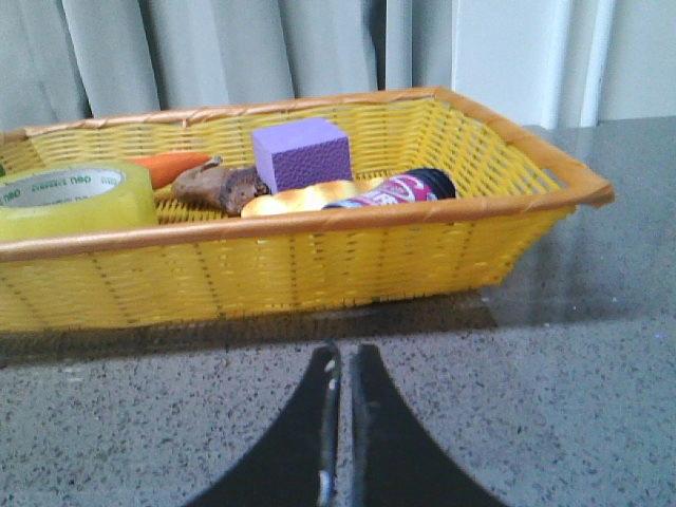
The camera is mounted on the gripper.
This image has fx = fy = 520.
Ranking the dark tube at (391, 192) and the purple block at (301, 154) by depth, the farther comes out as the purple block.
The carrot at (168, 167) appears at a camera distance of 42.9 centimetres.
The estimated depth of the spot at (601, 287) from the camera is 30.0 centimetres.
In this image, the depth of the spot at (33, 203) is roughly 36.3 centimetres.
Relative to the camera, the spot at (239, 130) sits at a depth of 46.8 centimetres.
